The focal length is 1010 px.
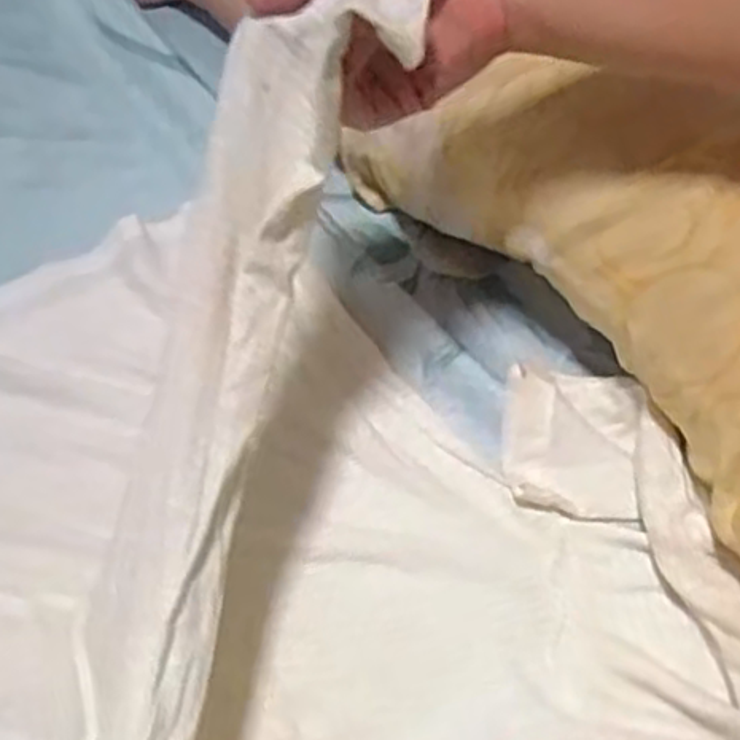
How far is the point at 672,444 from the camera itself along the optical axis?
1.743 feet

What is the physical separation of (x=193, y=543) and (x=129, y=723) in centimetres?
7.5

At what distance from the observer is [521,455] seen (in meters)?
0.55

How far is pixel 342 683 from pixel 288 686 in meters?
0.03

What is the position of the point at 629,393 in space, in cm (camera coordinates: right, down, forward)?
(14.4, 1.4, 55.5)

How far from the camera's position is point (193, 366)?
0.43 metres

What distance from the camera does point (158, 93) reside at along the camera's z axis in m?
0.67

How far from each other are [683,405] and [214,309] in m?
0.24

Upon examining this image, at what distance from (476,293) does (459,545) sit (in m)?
0.17

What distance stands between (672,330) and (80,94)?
43.6cm

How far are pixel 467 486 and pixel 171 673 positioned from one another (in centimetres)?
20.4

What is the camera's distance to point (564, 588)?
513 mm

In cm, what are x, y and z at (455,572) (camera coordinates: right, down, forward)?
(4.5, 10.6, 52.1)

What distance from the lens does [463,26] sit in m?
0.43

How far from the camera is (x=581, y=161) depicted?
50.2 cm

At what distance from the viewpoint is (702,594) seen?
1.597ft

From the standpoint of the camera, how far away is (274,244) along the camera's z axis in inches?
17.21

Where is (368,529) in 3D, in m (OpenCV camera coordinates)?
(0.000, 0.086, 0.535)
